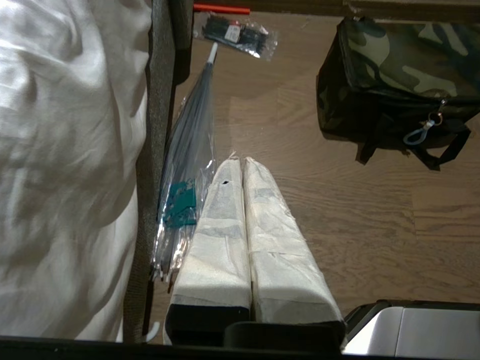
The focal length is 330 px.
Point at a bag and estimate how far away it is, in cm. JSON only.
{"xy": [411, 75], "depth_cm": 64.1}
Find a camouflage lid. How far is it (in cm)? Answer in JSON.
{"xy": [428, 60], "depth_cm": 65.0}
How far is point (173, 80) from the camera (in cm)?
82.1
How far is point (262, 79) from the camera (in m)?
0.836
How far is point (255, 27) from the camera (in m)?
0.880
